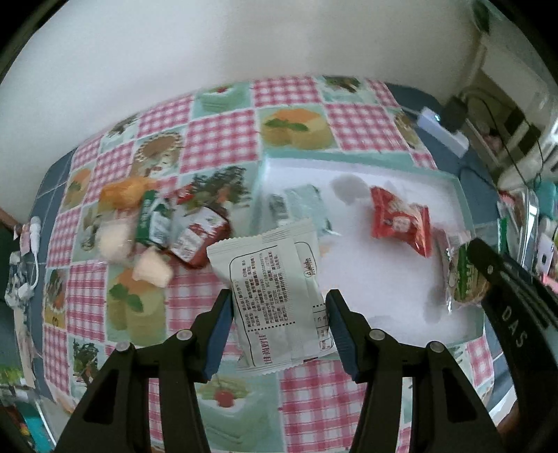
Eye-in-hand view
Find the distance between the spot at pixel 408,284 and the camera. 0.207 metres
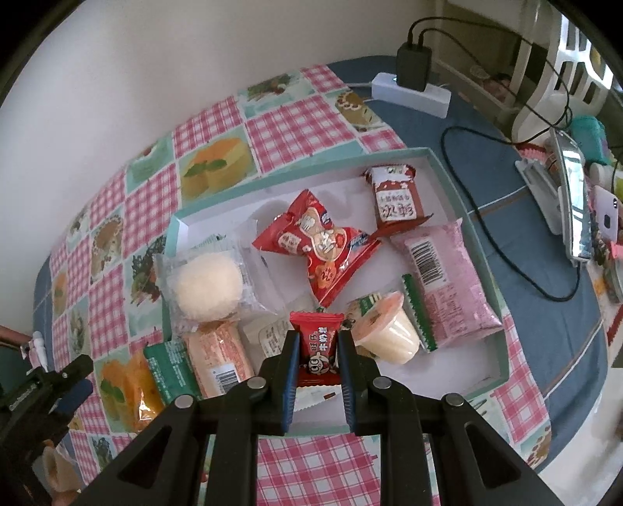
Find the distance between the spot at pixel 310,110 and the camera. 0.276 metres
